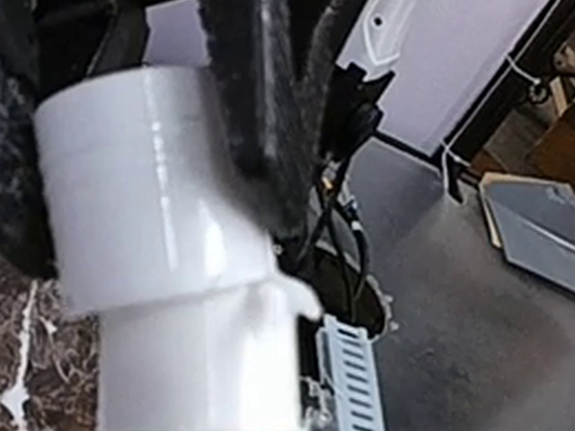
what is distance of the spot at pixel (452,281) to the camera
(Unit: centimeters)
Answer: 69.2 cm
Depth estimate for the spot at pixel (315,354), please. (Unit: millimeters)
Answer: 507 mm
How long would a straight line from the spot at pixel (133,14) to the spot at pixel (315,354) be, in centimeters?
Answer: 40.1 cm
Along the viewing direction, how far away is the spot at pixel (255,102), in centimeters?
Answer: 6.8 cm
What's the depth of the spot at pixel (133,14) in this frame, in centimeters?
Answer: 13.0 cm
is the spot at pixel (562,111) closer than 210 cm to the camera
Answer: no
